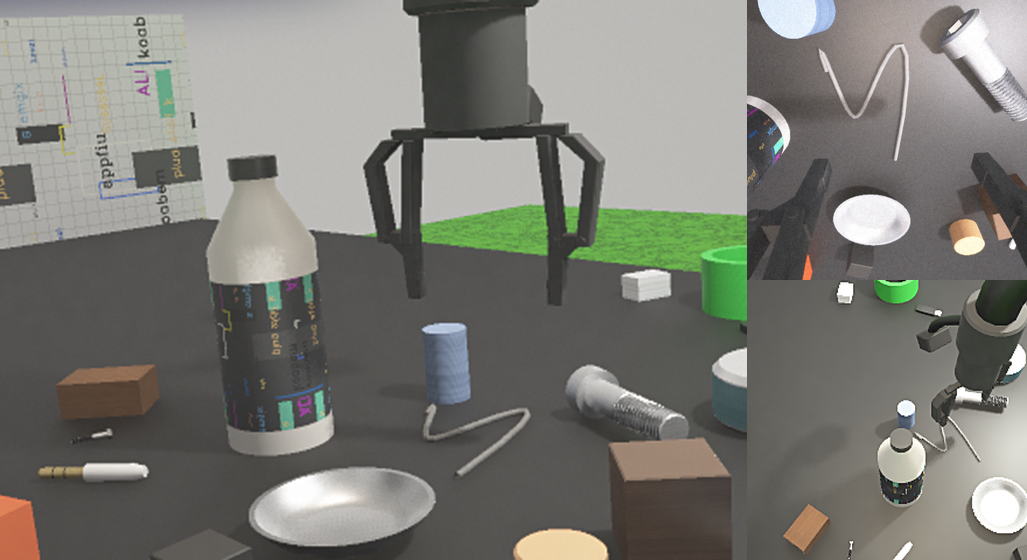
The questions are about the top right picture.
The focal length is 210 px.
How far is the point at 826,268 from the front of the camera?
330 millimetres

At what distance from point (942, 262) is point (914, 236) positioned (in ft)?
0.261

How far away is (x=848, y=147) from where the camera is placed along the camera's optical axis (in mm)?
213

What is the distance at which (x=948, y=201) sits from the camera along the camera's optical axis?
25.4cm

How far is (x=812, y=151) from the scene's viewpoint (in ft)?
0.709

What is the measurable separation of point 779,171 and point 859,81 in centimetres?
13.7

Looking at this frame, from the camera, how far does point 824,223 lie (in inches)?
10.81

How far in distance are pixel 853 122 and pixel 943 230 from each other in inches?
7.61

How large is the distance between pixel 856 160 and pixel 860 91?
0.245 feet

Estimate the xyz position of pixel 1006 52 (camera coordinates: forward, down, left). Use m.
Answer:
(0.168, -0.069, -0.094)

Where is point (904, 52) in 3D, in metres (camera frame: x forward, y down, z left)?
(0.164, -0.068, -0.013)

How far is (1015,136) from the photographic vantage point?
0.208m

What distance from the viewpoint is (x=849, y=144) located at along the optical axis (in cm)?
21.1

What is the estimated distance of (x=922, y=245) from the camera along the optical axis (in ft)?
0.984

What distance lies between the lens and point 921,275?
342 mm

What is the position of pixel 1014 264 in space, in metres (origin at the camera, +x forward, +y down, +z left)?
(0.326, 0.191, -0.195)
